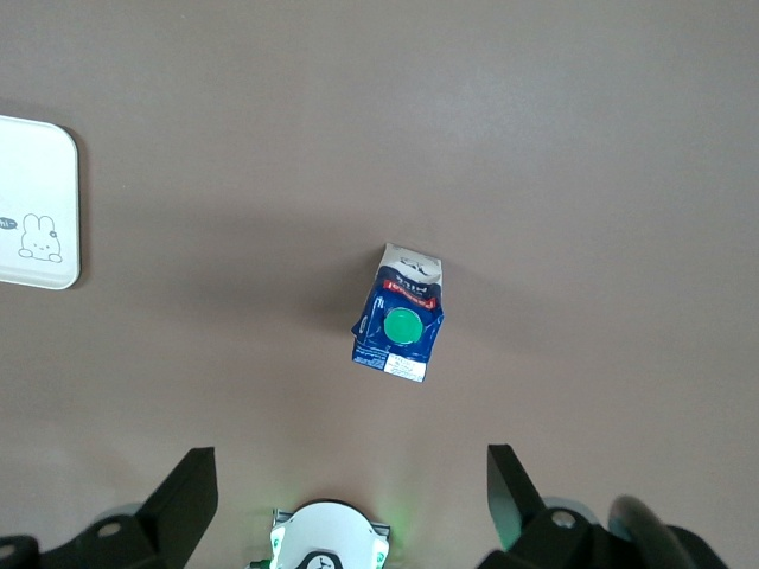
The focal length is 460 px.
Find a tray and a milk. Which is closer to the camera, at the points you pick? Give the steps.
Tray: pixel (37, 202), depth: about 60.5 cm
Milk: pixel (403, 318), depth: about 41.5 cm
Comparison: 41.5 < 60.5
Answer: milk
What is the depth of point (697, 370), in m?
0.630
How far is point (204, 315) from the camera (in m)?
0.642
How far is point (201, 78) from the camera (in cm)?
55.7
